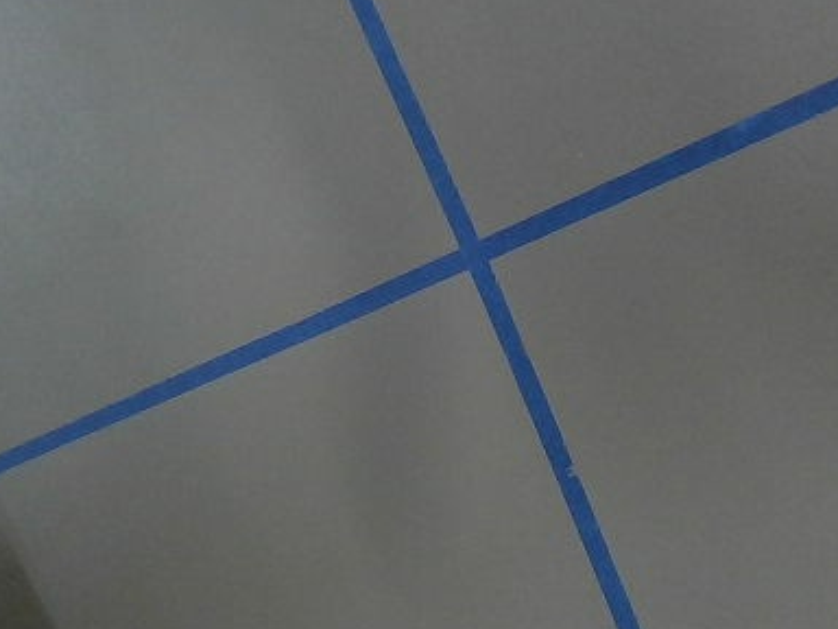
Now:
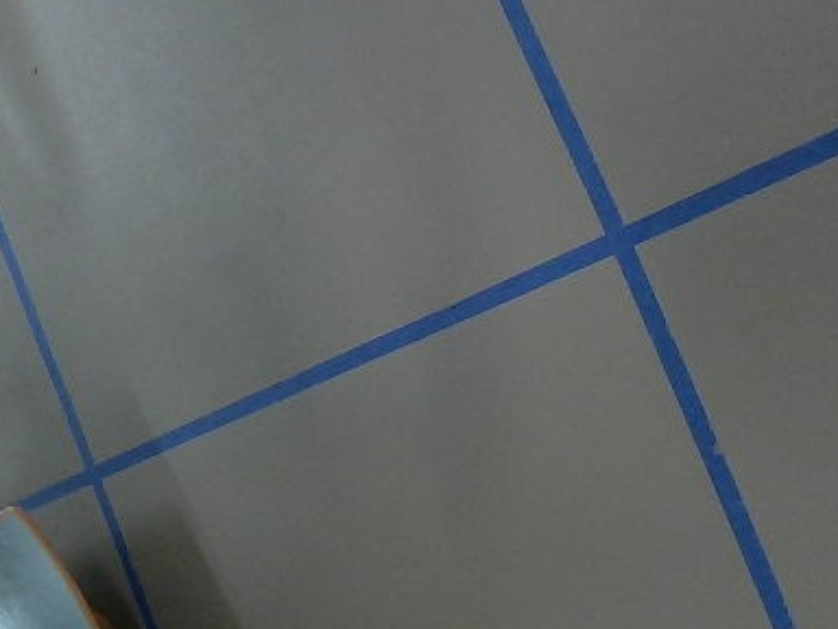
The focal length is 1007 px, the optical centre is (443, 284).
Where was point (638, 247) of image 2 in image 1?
[492, 263]
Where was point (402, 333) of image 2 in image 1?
[248, 350]
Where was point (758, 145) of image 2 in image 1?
[613, 159]
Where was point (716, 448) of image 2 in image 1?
[571, 471]
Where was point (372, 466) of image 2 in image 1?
[215, 491]
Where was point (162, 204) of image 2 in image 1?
out of view
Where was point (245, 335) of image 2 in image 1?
[78, 351]
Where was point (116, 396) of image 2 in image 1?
out of view
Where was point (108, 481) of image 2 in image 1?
out of view
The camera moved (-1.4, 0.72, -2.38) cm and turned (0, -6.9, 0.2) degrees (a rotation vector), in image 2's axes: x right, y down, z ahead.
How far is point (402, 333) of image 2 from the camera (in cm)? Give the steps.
Match in image 1: (248, 350)
Lens distortion: small
Corrected for the turn = (248, 350) rotated by (0, 6.9, -0.2) degrees = (372, 349)
Disparity in x = 372 − 402 = -30 px
Pixels from centre = 372 − 443 = -71 px
Depth = (focal length × move right − pixels from centre × move ahead) / disparity = (1007 × (-1.4) − (-71) × (-2.38)) / (-30) = (-1409.8 − 168.98) / (-30) = -1578.78 / (-30) = 52.6 cm
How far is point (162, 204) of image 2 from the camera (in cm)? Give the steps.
Match in image 1: out of view, so can't triangulate
Depth ≈ 59.7 cm
